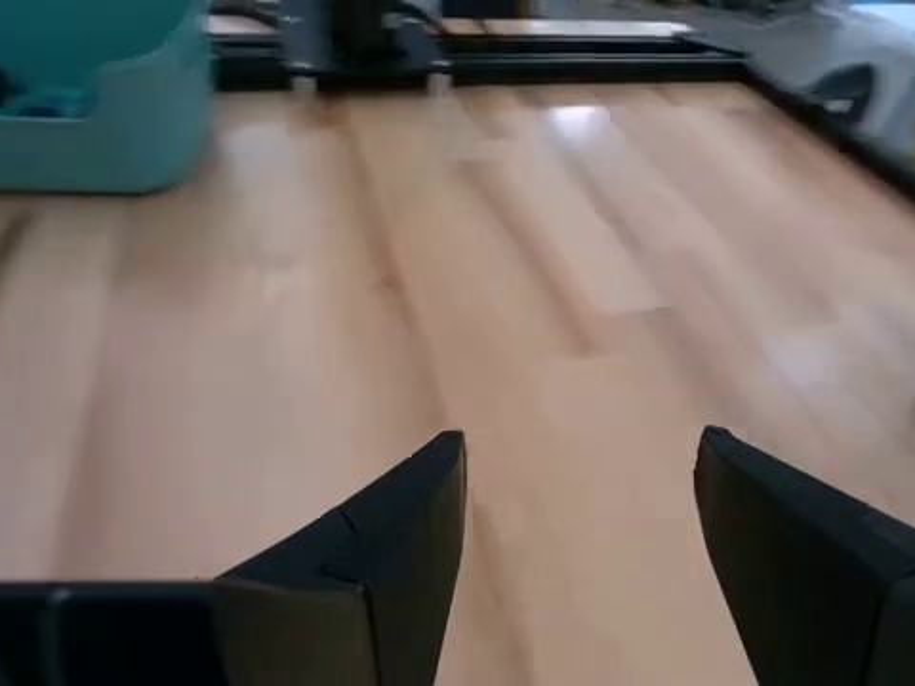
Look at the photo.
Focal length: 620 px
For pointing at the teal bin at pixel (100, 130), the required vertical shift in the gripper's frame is up.
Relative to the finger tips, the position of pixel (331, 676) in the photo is lower.
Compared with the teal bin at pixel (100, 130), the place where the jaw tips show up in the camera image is lower.
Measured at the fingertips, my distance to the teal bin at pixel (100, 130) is 33.7 centimeters.
